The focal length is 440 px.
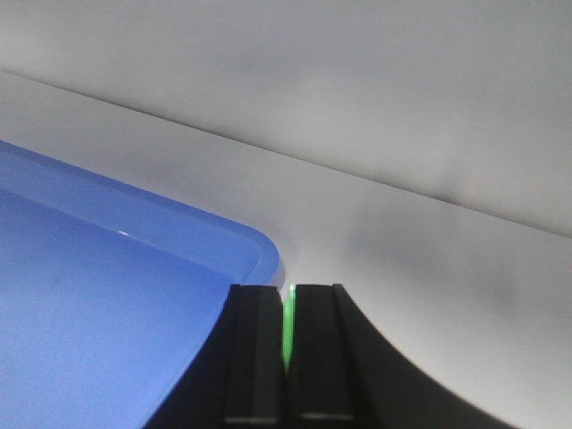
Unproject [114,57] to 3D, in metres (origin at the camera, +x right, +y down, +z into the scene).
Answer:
(-0.204, -0.170, 0.534)

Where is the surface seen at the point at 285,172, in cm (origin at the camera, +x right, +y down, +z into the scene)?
(0.0, -2.8, 45.8)

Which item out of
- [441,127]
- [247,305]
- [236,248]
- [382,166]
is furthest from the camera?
[382,166]

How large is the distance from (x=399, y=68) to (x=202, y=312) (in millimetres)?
280

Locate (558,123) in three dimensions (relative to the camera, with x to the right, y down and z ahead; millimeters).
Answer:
(232, -65, 382)

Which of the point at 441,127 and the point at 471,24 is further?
the point at 441,127

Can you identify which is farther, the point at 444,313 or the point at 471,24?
the point at 471,24

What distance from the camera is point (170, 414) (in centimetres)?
7.0

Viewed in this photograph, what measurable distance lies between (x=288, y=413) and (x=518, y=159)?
39.9 cm

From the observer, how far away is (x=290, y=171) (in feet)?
1.519

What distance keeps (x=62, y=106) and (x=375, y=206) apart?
1.271 ft

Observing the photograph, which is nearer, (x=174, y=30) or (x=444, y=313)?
(x=444, y=313)

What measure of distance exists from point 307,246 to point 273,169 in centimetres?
12.5

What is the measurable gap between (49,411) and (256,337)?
7.26 inches

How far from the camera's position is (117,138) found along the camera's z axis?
48.2cm

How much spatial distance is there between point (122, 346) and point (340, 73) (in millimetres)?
312

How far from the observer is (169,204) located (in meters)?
0.333

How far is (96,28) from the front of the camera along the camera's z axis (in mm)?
525

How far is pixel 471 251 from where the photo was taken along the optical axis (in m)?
0.381

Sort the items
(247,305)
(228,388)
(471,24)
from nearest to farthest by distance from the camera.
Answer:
(228,388) → (247,305) → (471,24)

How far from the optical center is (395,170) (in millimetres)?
459

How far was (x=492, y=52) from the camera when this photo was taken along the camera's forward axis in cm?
37.7

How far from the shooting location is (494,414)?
0.255 meters
